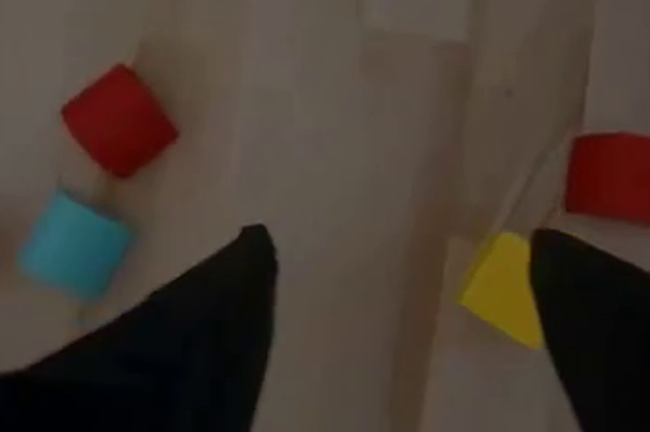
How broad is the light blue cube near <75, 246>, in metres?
0.033 m
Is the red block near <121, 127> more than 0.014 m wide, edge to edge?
yes
